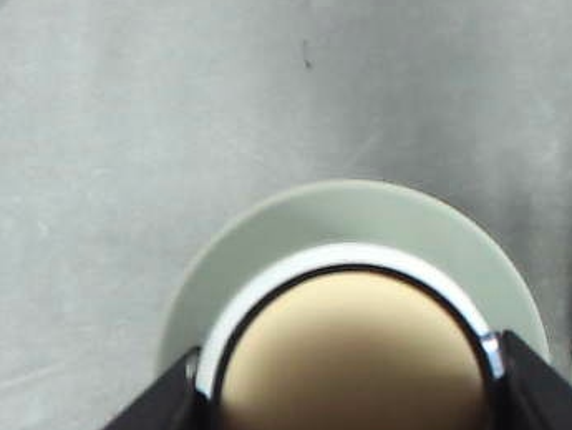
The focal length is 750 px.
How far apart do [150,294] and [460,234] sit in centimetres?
28.0

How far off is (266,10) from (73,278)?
0.17 metres

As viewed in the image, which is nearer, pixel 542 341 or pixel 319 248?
pixel 319 248

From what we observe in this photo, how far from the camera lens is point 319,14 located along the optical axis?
1.270ft

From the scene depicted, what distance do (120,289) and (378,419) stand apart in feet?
0.99

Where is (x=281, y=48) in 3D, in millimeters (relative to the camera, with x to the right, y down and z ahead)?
(-3, -86, 388)

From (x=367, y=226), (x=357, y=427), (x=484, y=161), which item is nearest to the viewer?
(x=357, y=427)

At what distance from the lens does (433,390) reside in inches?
3.98

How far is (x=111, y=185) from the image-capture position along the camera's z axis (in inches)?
15.50

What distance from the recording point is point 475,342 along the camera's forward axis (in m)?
0.10

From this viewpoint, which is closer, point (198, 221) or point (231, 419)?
point (231, 419)

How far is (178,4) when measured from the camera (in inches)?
15.63

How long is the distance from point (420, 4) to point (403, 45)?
24mm

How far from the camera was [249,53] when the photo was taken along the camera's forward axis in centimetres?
39.0

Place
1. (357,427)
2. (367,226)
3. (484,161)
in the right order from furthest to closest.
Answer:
(484,161) → (367,226) → (357,427)

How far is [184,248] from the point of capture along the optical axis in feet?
1.27

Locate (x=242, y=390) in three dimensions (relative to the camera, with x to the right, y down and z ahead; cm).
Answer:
(-0.6, 2.4, 10.4)

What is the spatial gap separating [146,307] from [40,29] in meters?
0.16

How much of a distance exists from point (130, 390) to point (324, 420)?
0.30 metres

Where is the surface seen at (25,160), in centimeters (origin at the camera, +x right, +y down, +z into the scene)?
(-13.1, -2.8, 40.0)

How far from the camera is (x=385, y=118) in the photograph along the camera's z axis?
0.38 m

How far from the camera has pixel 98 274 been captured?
39.0 cm
